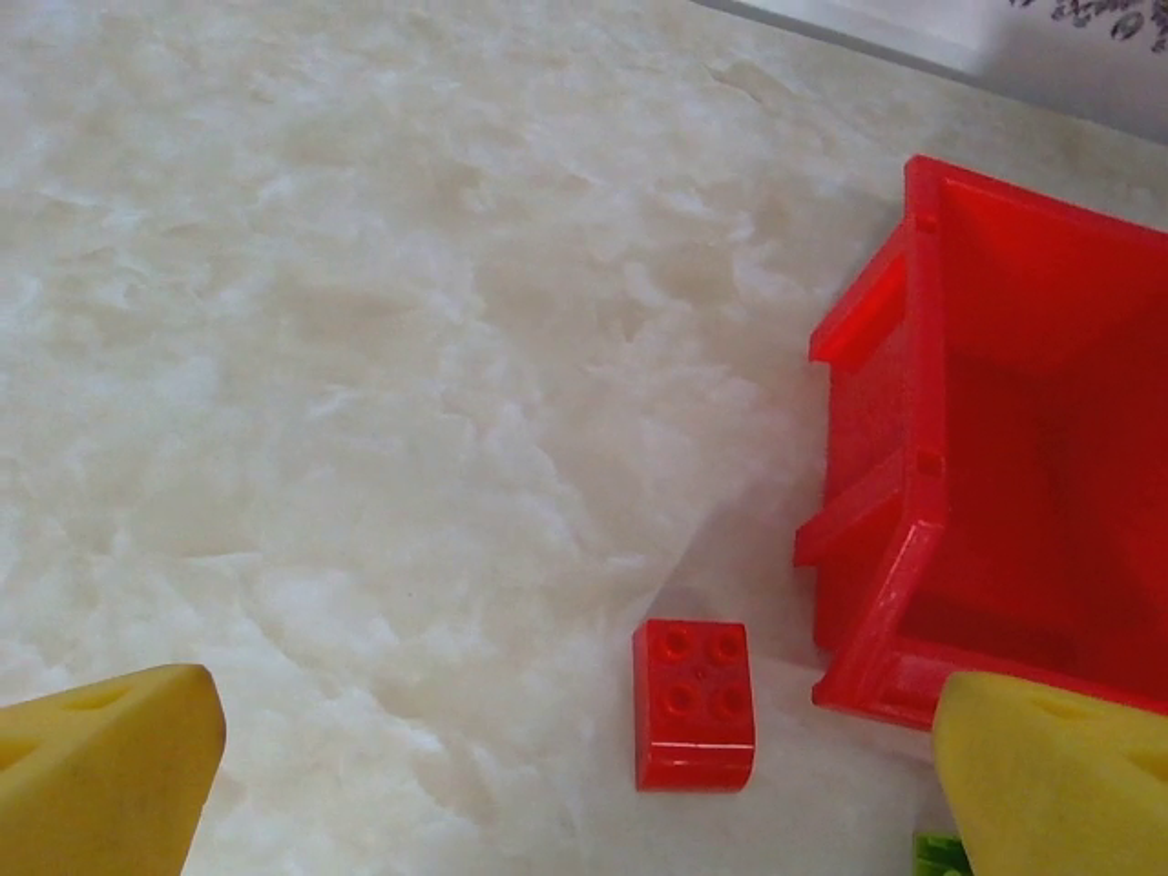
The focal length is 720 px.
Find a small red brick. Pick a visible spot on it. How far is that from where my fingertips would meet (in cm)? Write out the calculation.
Where the fingertips would meet: pixel (578, 705), depth: about 9.4 cm
Small red brick: pixel (694, 703), depth: about 20.7 cm
Forward = object depth - fingertip depth = 20.7 - 9.4 = 11.3 cm
Right of the fingertips: about 3.5 cm
Down from the fingertips: about 4.1 cm
Distance = sqrt(forward^2 + right^2 + down^2) = sqrt(11.3^2 + 3.5^2 + 4.1^2) = 12.5 cm
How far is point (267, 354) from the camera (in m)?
0.259
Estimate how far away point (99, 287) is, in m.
0.261
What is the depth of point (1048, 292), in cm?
26.9
